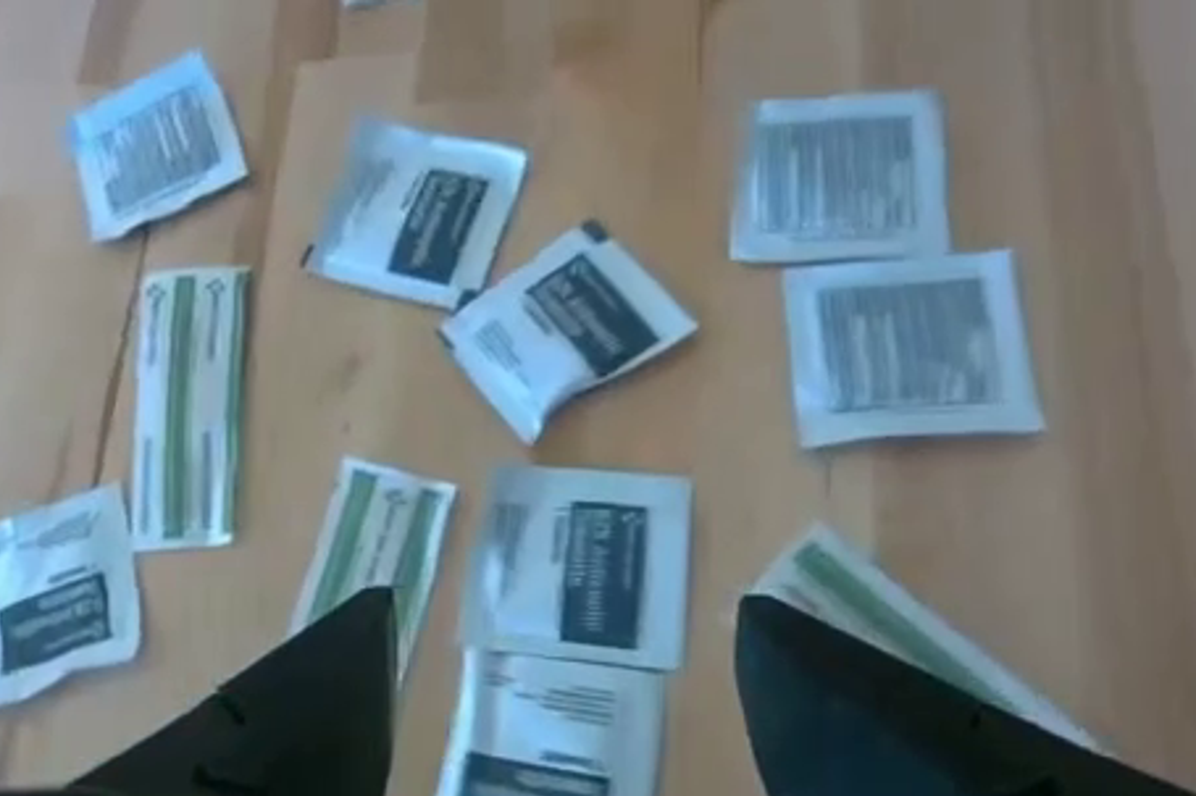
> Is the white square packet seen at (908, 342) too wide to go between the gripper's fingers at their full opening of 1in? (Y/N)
Y
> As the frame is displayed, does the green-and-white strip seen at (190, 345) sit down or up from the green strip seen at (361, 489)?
up
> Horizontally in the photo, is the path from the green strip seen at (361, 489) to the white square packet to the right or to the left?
right
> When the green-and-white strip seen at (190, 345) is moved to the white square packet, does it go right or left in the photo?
right
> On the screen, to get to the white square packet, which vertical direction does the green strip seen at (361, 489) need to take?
up
